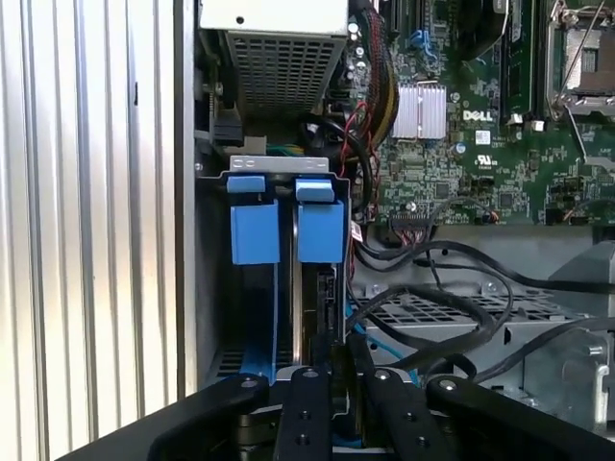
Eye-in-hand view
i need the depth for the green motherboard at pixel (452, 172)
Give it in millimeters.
The green motherboard at pixel (452, 172) lies at roughly 318 millimeters from the camera.
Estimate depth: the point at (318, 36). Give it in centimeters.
Seen from the camera, the point at (318, 36) lies at a depth of 16.2 centimeters.
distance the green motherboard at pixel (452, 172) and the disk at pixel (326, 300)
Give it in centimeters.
In the real scene, the green motherboard at pixel (452, 172) and the disk at pixel (326, 300) are separated by 19.8 centimeters, point to point.
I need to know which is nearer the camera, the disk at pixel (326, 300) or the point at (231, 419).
From the camera's viewpoint, the closer of the disk at pixel (326, 300) and the point at (231, 419) is the point at (231, 419).
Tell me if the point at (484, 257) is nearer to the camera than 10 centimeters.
no
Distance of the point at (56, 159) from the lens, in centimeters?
The distance from the camera to the point at (56, 159) is 30.7 centimeters.
